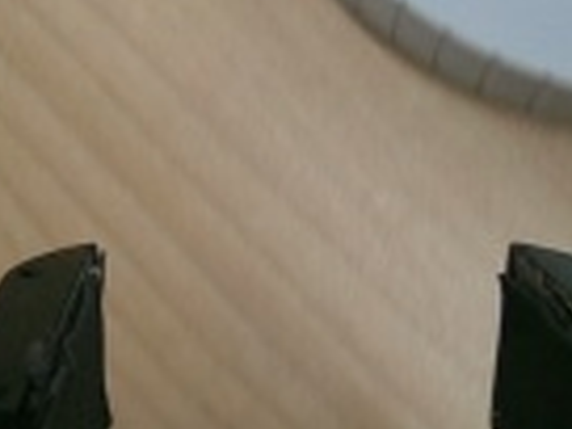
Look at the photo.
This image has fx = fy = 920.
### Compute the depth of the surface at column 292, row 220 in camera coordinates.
approximately 0.181 metres

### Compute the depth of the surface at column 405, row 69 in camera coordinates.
approximately 0.188 metres

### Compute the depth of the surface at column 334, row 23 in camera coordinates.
approximately 0.192 metres

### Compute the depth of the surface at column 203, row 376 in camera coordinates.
approximately 0.173 metres

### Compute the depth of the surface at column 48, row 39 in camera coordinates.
approximately 0.193 metres

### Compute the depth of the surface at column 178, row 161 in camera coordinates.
approximately 0.185 metres

